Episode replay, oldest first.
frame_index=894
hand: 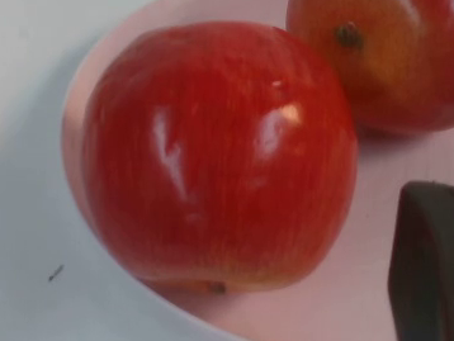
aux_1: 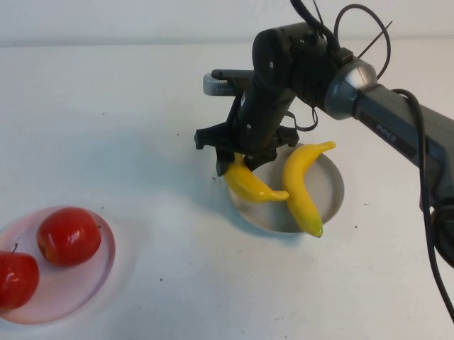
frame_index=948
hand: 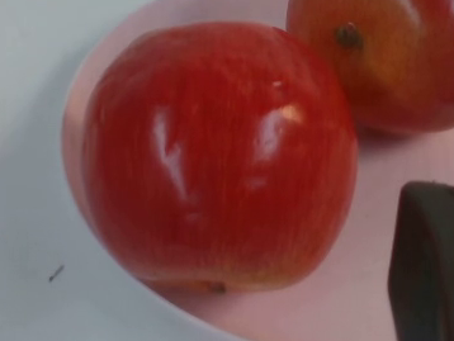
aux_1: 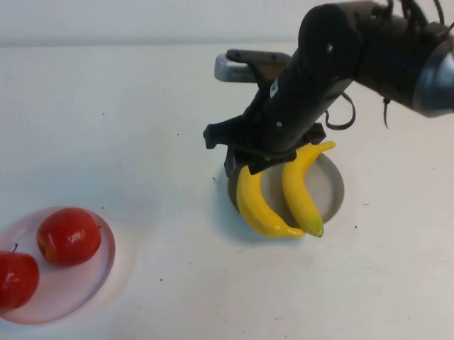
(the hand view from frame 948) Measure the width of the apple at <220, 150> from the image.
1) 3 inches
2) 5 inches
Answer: 1) 3 inches
